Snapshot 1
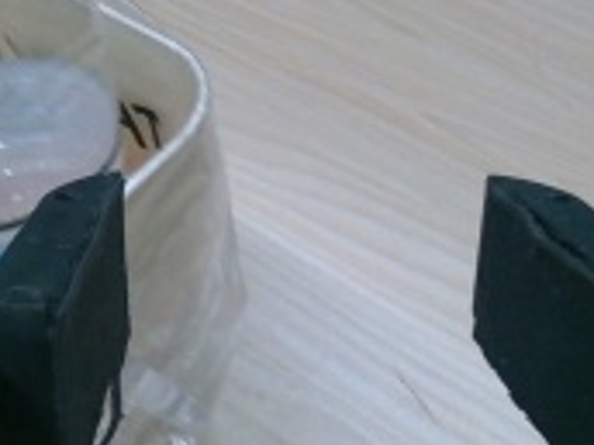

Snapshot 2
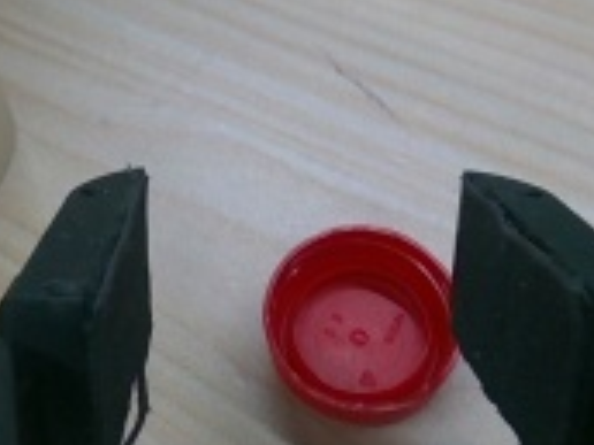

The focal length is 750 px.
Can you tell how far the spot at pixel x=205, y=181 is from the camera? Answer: The camera is 154 mm from the spot at pixel x=205, y=181.
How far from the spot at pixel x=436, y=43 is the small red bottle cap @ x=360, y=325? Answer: I'd say 73 mm.
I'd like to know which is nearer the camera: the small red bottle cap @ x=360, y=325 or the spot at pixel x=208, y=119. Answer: The small red bottle cap @ x=360, y=325 is nearer the lens.
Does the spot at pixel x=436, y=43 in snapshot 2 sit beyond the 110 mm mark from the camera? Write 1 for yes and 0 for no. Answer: 1
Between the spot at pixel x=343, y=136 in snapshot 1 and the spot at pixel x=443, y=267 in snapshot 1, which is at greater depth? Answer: The spot at pixel x=343, y=136 in snapshot 1, I'd say.
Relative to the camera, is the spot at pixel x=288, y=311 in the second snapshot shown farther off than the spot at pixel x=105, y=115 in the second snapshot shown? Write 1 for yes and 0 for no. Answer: 0
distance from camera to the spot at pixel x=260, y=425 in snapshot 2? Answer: 130 mm, roughly.
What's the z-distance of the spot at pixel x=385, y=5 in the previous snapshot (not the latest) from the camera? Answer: The camera is 448 mm from the spot at pixel x=385, y=5 in the previous snapshot (not the latest).
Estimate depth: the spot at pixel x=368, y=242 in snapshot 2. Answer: Estimated at 134 mm.
